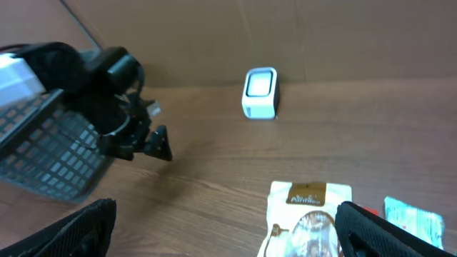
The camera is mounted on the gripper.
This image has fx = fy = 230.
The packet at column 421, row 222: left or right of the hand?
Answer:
right
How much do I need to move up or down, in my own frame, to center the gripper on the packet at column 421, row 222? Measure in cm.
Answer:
down by 20.3
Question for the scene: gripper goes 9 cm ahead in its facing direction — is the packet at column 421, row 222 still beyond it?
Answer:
Yep.
